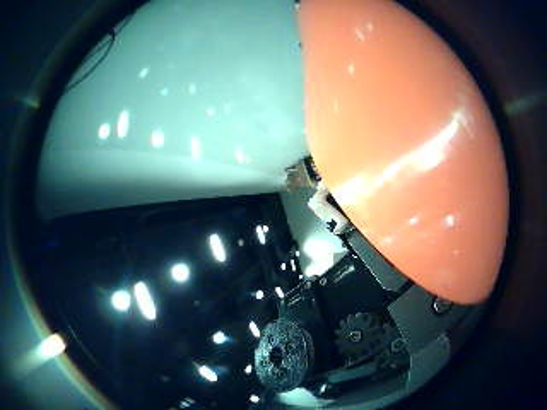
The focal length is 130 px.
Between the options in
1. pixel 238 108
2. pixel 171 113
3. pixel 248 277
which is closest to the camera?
pixel 171 113

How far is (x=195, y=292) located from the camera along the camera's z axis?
7.654 feet

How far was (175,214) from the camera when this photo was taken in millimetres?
2634

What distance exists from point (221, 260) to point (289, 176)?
2461 mm

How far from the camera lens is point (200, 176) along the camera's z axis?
2.05m

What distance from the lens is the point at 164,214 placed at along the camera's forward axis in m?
2.42

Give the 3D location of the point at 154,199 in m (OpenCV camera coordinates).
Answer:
(-2.487, -0.078, 2.101)

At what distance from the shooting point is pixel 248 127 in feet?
3.31

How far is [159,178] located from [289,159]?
209.0cm

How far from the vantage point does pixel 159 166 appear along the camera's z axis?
1.27 meters

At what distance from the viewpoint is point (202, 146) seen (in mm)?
1028

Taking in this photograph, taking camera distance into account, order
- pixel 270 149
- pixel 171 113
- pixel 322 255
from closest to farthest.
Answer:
1. pixel 171 113
2. pixel 270 149
3. pixel 322 255

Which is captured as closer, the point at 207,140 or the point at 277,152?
the point at 207,140

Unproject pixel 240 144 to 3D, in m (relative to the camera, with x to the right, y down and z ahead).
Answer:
(-0.334, -0.593, 1.222)

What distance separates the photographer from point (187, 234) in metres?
2.73

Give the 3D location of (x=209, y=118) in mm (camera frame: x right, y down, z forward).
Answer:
(-453, -599, 759)

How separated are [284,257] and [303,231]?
1.59 m

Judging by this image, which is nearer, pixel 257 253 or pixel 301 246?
pixel 257 253

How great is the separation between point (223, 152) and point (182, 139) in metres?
0.48

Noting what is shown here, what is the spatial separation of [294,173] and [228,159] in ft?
4.48

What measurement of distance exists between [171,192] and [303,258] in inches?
250.38

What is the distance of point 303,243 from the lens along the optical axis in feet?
20.78
